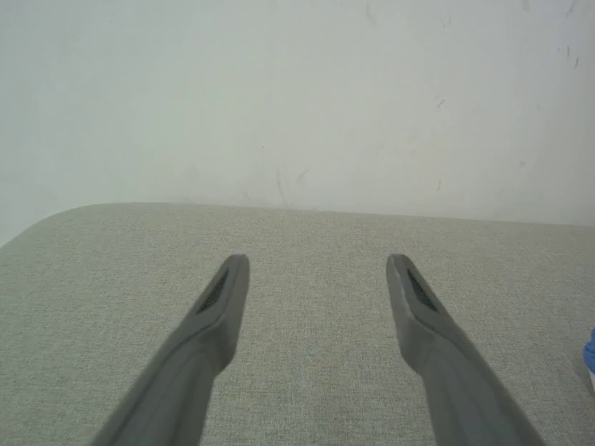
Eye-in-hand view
Question: What is the distance between the camera and the surface at (394, 68)?
Answer: 0.473 metres

Question: If you measured from the camera, would the surface at (51, 284) or the surface at (307, 308) be closer?
Answer: The surface at (307, 308)

Question: distance the surface at (307, 308) and the surface at (51, 284)
Answer: 0.226 metres

